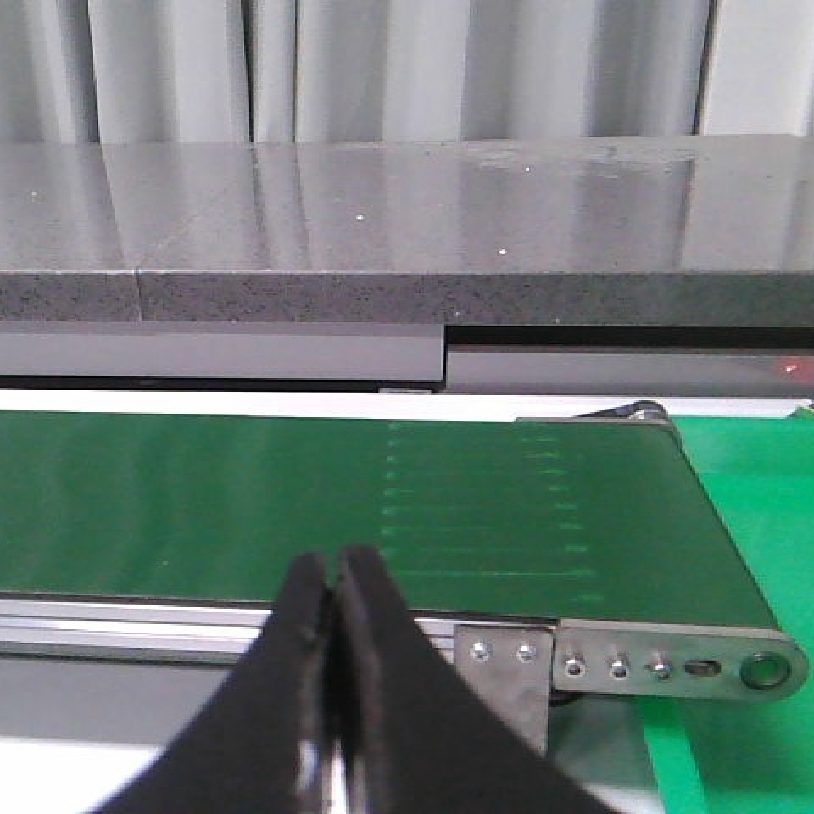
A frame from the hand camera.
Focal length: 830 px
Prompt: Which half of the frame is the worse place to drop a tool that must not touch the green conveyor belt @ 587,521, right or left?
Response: right

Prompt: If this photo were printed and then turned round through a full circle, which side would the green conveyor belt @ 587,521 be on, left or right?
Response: right

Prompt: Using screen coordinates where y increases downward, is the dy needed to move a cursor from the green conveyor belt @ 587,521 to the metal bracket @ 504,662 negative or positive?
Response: positive

